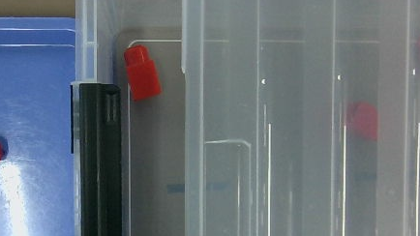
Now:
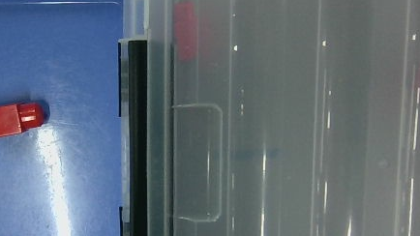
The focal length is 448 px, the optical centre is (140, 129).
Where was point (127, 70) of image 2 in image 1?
[78, 110]
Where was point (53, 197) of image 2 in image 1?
[11, 232]
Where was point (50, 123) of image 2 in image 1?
[8, 159]
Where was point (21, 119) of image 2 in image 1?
out of view
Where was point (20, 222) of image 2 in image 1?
out of view
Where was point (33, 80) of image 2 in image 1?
out of view
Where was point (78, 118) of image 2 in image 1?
[36, 154]
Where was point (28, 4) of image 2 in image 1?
out of view
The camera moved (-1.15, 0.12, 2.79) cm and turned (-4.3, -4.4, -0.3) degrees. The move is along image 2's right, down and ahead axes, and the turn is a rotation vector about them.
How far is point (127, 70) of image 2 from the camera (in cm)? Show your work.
In image 1: (78, 110)
Lens distortion: small
With the camera's turn undone = (78, 110) rotated by (4.3, 4.4, 0.3) degrees = (113, 76)
Disparity in x = 113 - 127 = -14 px
Pixels from centre = 113 - 140 = -27 px
Depth = (focal length · move right - pixels from centre · move ahead) / disparity = (448 · (-1.15) - (-27) · 2.79) / (-14) = (-515.2 - (-75.33)) / (-14) = -439.87 / (-14) = 31.4 cm
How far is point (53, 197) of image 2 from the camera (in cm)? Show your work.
In image 1: (11, 232)
Lens distortion: small
With the camera's turn undone = (11, 232) rotated by (4.3, 4.4, 0.3) degrees = (49, 195)
Disparity in x = 49 - 53 = -4 px, too small to triangulate
Estimated depth ≈ 50.0 cm
